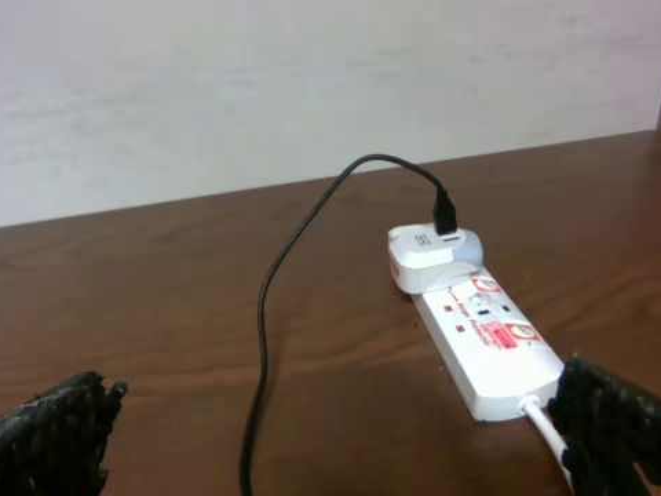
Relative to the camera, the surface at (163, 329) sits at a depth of 38.2 cm.
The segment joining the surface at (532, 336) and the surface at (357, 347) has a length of 12.3 cm.
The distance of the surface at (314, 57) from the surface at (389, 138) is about 14.6 cm.
